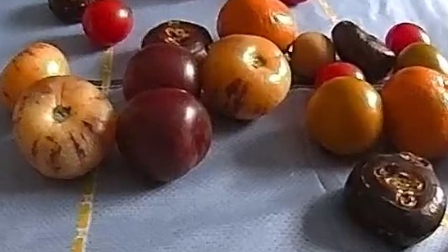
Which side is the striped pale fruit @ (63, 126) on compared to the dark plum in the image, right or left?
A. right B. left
B. left
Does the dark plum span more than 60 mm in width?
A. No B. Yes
A. No
